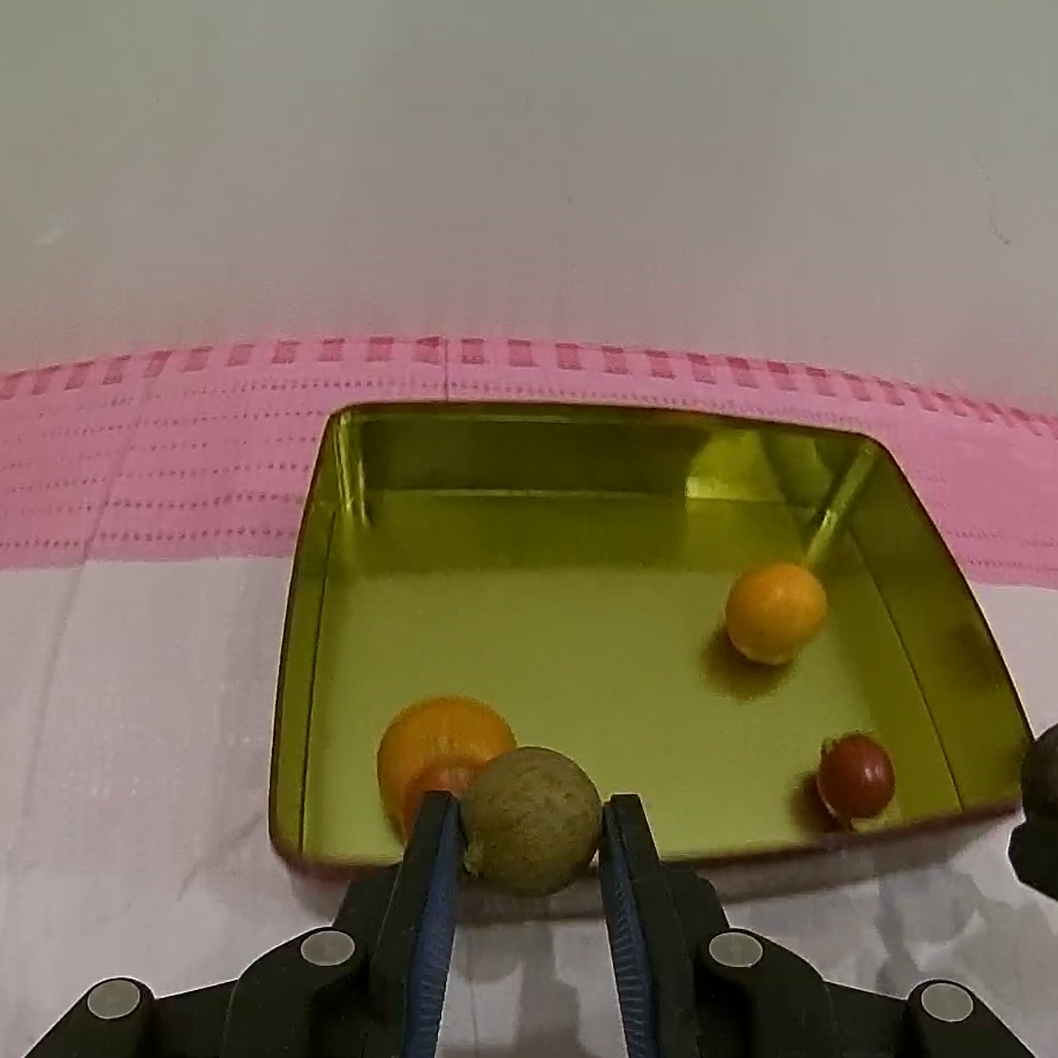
If the robot exchanged the positions of the orange at (x=776, y=610) and the tan-brown round fruit at (x=533, y=807), would the tan-brown round fruit at (x=533, y=807) appear on the right or left of the orange at (x=776, y=610)?
right
Which side of the tan-brown round fruit at (x=533, y=807) is the inner side, facing the orange at (x=776, y=610), in the image, left or right?
right
Starting at the camera, which would the arm touch after the shorter straight move, the orange at (x=776, y=610) or the tan-brown round fruit at (x=533, y=807)?
the tan-brown round fruit
